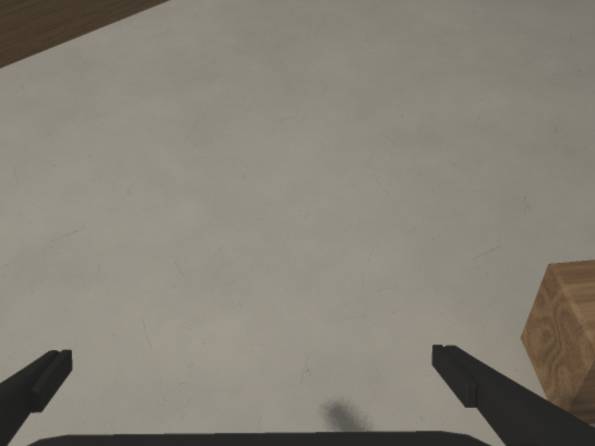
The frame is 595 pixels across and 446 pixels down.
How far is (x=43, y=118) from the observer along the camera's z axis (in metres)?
0.428

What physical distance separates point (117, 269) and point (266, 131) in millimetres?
138

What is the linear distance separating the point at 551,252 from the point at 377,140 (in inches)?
4.78

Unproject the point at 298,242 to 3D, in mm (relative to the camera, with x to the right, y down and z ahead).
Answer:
(0, 10, 342)

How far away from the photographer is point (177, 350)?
294 millimetres

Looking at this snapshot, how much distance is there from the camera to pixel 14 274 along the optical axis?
32.8 centimetres

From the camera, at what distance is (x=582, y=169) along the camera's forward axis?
379mm

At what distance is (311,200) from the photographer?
36.5 centimetres

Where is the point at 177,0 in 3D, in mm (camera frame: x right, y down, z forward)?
(-103, -192, 548)

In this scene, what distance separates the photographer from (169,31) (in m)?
0.510

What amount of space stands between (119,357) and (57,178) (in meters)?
0.143

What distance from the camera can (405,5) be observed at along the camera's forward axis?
525 millimetres

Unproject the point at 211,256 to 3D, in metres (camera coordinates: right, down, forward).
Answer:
(-0.045, 0.018, 0.335)

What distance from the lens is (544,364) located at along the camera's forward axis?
275 millimetres

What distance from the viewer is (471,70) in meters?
0.455
